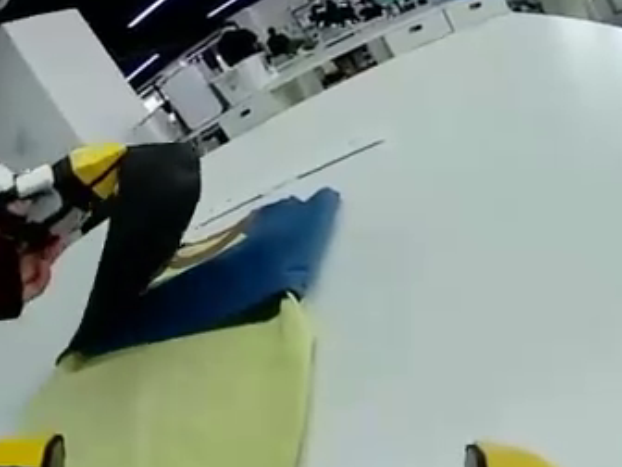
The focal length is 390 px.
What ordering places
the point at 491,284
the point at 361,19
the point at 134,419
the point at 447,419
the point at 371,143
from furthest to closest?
the point at 361,19 → the point at 371,143 → the point at 134,419 → the point at 491,284 → the point at 447,419

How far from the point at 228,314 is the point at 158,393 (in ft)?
0.258

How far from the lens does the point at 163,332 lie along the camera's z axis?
31.0 centimetres

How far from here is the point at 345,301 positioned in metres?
0.238

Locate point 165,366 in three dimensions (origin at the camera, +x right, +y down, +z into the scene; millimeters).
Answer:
(-109, 101, 271)

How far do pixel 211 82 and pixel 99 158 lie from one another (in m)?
2.279

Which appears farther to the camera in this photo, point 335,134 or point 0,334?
point 0,334

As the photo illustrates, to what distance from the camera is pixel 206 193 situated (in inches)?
27.25

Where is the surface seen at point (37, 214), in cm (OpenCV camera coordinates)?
(-21.4, -1.9, 25.5)

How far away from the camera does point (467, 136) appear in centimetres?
34.5

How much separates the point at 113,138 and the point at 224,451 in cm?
306.9

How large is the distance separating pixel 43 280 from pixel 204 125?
2.343m

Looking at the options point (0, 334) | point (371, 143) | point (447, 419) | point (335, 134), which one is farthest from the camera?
point (0, 334)

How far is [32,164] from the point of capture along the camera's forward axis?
2539mm

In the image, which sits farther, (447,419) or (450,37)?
(450,37)

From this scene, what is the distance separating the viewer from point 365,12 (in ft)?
16.346

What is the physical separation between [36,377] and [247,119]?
2.142 metres

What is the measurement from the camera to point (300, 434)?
0.165m

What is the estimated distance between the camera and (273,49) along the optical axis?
514.2 cm

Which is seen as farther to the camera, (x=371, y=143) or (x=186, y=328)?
(x=371, y=143)

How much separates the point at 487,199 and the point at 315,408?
17.6 centimetres

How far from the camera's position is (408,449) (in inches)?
5.33

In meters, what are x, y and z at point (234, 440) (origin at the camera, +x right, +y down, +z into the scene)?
(-0.037, 0.107, 0.179)
